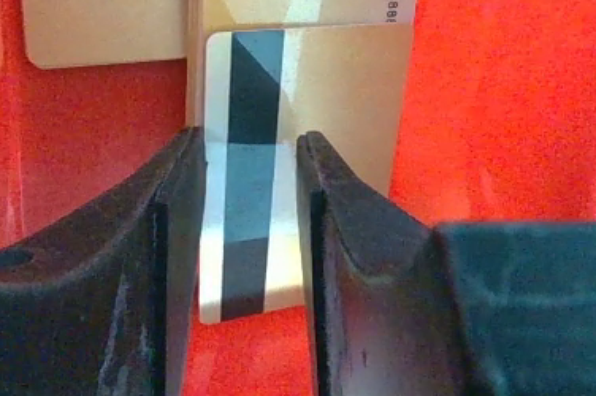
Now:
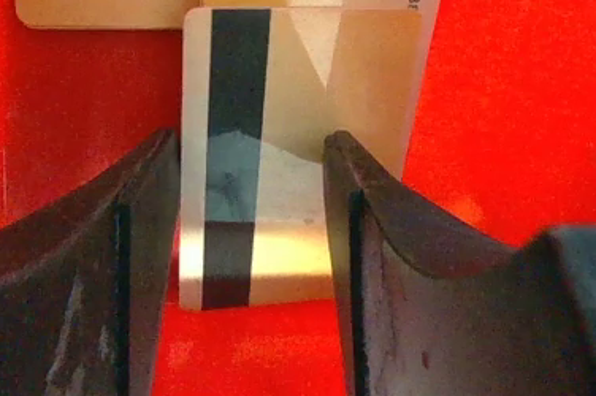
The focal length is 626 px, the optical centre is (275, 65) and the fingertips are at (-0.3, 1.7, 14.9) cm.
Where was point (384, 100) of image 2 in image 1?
[373, 109]
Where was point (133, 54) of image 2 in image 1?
[134, 86]
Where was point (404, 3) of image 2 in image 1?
[384, 19]
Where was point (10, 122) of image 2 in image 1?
[24, 147]
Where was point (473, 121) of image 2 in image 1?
[454, 123]
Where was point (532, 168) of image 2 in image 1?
[509, 163]
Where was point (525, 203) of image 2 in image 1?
[507, 193]
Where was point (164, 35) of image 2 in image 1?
[164, 66]
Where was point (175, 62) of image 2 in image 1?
[175, 90]
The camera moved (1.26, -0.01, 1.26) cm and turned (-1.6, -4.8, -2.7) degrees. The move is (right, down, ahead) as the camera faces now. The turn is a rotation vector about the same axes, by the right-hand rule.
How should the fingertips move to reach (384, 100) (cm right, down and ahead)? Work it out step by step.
Match in image 1: (373, 109)
Lens distortion: small
Without the rotation = (373, 109) rotated by (1.6, 4.8, 2.7) degrees = (426, 98)
Disparity in x = 426 - 384 = 42 px
Pixels from centre = 426 - 275 = 151 px
Depth = (focal length · move right - pixels from centre · move ahead) / disparity = (626 · 1.26 - 151 · 1.26) / 42 = (788.76 - 190.26) / 42 = 598.5 / 42 = 14.2 cm
Right of the camera = (x - centre x) · depth / focal length = (384 - 275) · 14.2 / 626 = 2.5 cm
Down from the camera = (y - centre y) · depth / focal length = (100 - 65) · 14.2 / 626 = 0.8 cm
Offset = (right, down, depth) - fingertips = (2.5, 0.8, 14.2) - (-0.3, 1.7, 14.9) = (2.8, -0.9, -0.7) cm
Between the fingers? maybe
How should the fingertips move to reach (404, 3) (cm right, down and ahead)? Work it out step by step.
Match in image 1: (384, 19)
Lens distortion: small
Without the rotation = (384, 19) rotated by (1.6, 4.8, 2.7) degrees = (442, 7)
Disparity in x = 442 - 404 = 38 px
Pixels from centre = 442 - 275 = 167 px
Depth = (focal length · move right - pixels from centre · move ahead) / disparity = (626 · 1.26 - 167 · 1.26) / 38 = (788.76 - 210.42) / 38 = 578.34 / 38 = 15.2 cm
Right of the camera = (x - centre x) · depth / focal length = (404 - 275) · 15.2 / 626 = 3.1 cm
Down from the camera = (y - centre y) · depth / focal length = (3 - 65) · 15.2 / 626 = -1.5 cm
Offset = (right, down, depth) - fingertips = (3.1, -1.5, 15.2) - (-0.3, 1.7, 14.9) = (3.4, -3.2, 0.3) cm
Between the fingers? no
